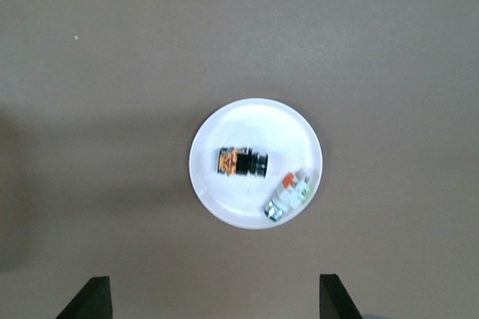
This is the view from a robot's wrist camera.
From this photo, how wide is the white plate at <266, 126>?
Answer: 18.5 centimeters
